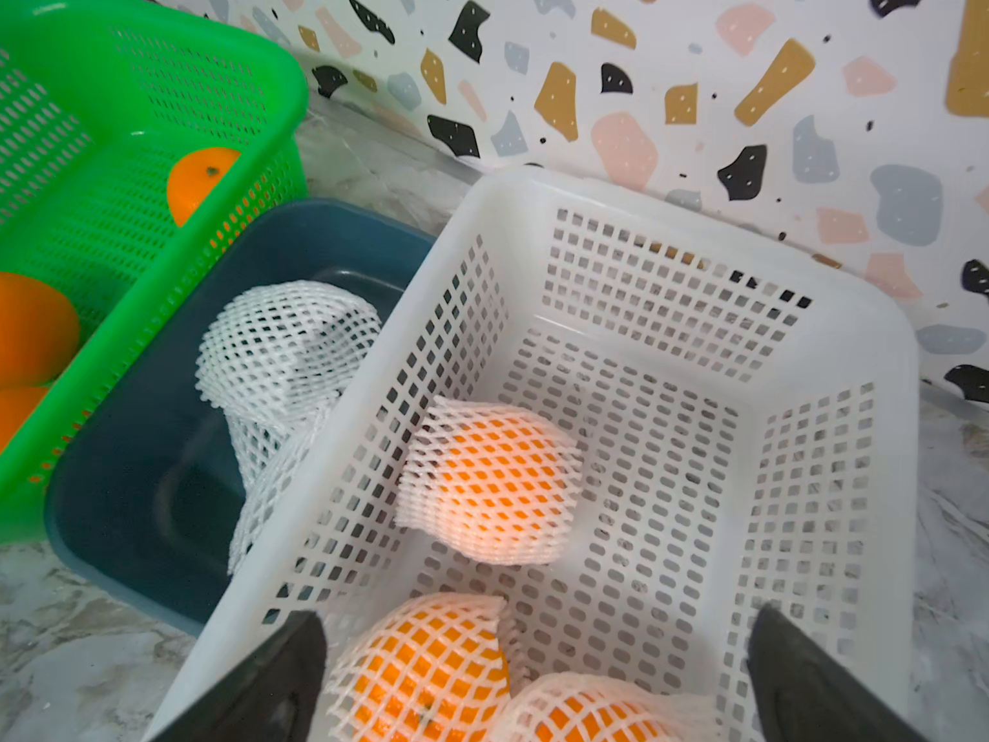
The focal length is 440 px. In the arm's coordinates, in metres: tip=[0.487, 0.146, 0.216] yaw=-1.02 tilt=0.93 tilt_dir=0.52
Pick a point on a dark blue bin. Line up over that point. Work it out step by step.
Dark blue bin: at (143, 494)
Going straight down, the gripper lands at: (525, 623)
Offset right in the image ≈ -0.238 m
Offset up in the image ≈ 0.064 m
Image right, in the arm's axes = (cos(yaw), sin(yaw)) = (cos(-1.02), sin(-1.02)) = (0.523, -0.852)
Image up, in the arm's axes = (-sin(yaw), cos(yaw)) = (0.852, 0.523)
Move = offset right · image right + offset up · image up = -0.238 · (0.523, -0.852) + 0.064 · (0.852, 0.523) = (-0.070, 0.236) m
New position = tip + move = (0.487, 0.146) + (-0.070, 0.236) = (0.417, 0.382) m
Distance to move = √((-0.070)² + 0.236²) = 0.246 m
Lined up to begin with (within 0.02 m)? 0.246 ≥ 0.02, so no
